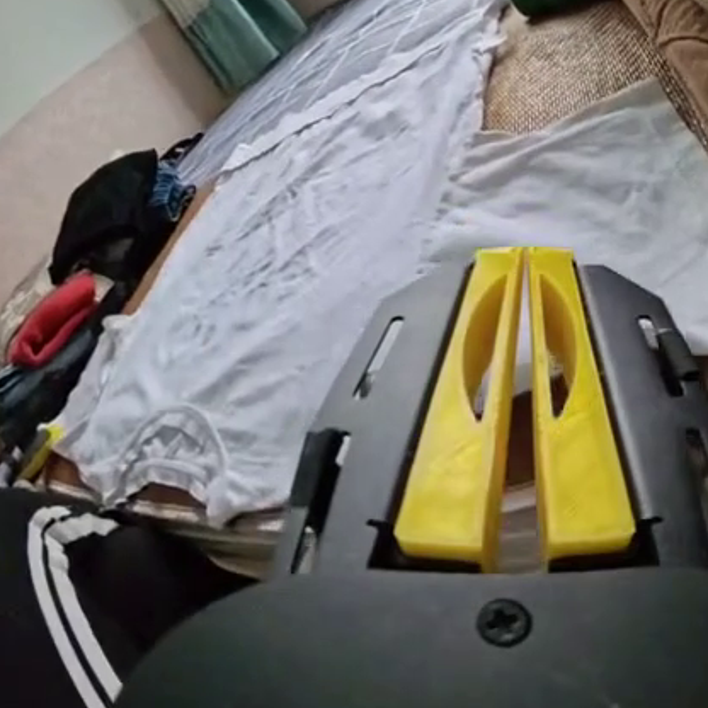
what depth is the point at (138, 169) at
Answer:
about 116.5 cm
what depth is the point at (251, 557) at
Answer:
about 52.3 cm
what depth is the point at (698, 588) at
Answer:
about 4.4 cm
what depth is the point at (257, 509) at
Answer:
about 44.0 cm
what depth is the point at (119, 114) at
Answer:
about 224.1 cm
